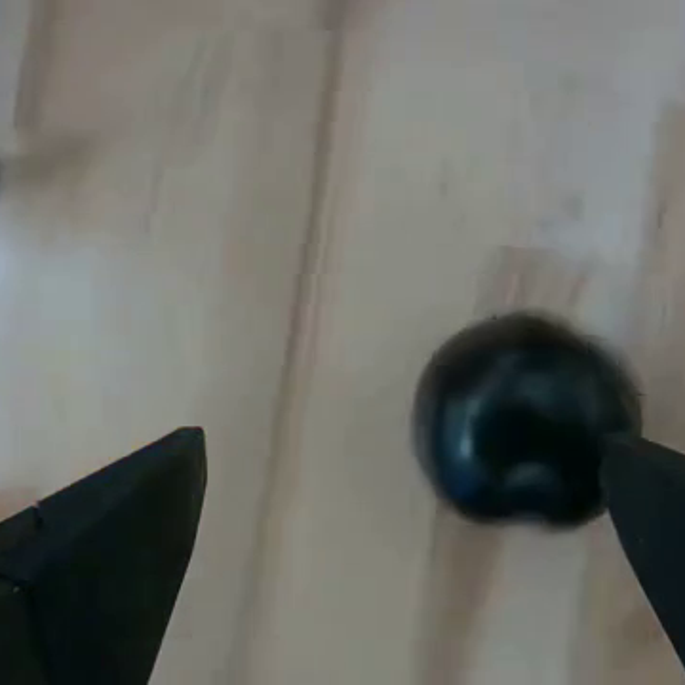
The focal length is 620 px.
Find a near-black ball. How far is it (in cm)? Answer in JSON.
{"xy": [528, 398], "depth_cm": 14.5}
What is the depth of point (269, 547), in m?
0.200
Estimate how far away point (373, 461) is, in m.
0.194
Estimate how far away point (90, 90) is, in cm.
21.8
